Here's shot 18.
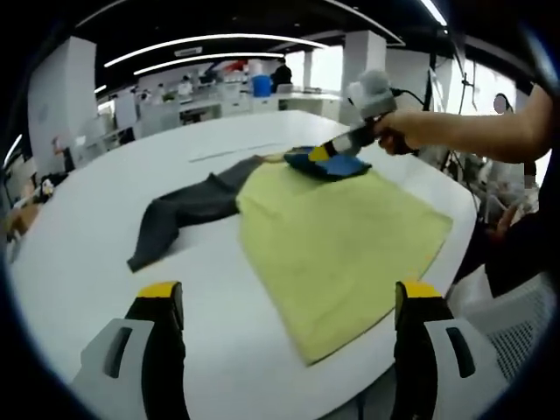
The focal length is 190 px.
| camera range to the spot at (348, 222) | 28 cm. |
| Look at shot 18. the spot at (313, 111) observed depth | 290 cm. |
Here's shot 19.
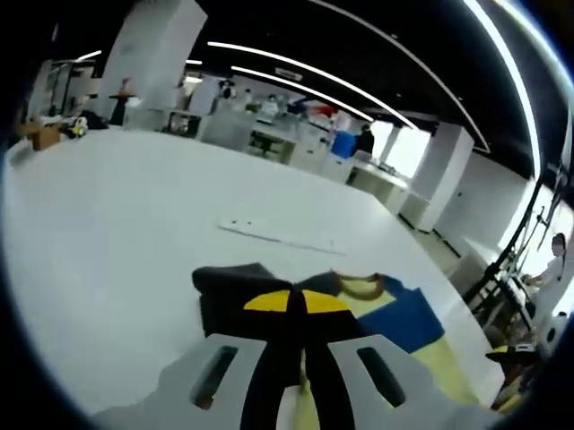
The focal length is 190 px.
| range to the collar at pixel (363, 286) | 34 cm. |
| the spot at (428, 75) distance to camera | 220 cm. |
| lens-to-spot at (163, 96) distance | 161 cm. |
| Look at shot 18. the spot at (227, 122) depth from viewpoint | 83 cm. |
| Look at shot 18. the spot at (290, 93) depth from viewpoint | 338 cm. |
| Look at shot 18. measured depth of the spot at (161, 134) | 76 cm. |
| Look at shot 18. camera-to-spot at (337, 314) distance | 16 cm. |
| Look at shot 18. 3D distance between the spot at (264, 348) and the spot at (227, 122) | 93 cm. |
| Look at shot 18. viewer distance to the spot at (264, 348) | 13 cm. |
